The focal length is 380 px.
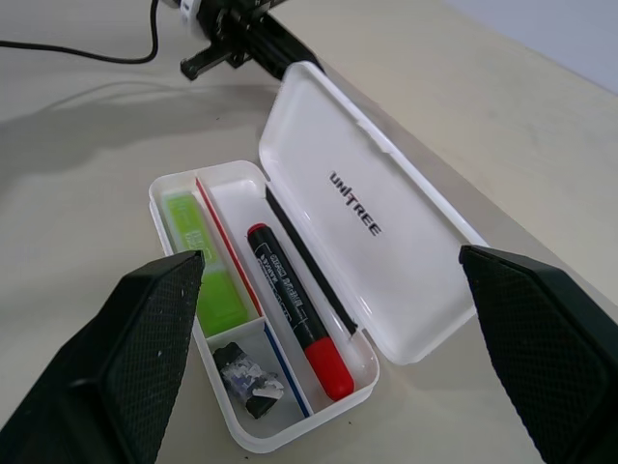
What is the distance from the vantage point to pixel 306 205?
272mm

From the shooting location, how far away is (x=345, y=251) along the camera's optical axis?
0.247m

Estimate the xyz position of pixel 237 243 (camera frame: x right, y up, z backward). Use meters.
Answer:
(-0.047, -0.008, -0.269)

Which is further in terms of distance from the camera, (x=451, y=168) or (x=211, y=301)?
(x=451, y=168)

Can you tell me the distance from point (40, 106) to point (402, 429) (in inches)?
14.96

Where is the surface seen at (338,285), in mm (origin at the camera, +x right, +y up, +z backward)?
(23, -35, -249)

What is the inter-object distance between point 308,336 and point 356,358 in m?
0.035

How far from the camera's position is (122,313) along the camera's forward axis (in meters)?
0.065

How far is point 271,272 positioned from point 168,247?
68mm

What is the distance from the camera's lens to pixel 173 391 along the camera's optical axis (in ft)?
0.259

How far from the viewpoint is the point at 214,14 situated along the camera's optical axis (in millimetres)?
277

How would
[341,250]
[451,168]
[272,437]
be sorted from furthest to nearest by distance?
[451,168]
[341,250]
[272,437]

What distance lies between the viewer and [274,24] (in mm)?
284

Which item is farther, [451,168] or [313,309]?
[451,168]

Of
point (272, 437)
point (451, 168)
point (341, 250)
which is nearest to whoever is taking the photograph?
point (272, 437)

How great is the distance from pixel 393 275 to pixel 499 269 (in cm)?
13.6

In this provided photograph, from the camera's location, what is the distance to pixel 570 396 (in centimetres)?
6.2

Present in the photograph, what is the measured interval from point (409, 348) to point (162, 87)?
32.6 centimetres

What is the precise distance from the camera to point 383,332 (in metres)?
0.227

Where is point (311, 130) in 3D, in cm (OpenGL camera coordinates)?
(0.5, 6.8, -25.8)

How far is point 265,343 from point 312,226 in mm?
88

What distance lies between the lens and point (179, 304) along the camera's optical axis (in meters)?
0.084

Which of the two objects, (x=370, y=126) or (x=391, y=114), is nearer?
(x=370, y=126)
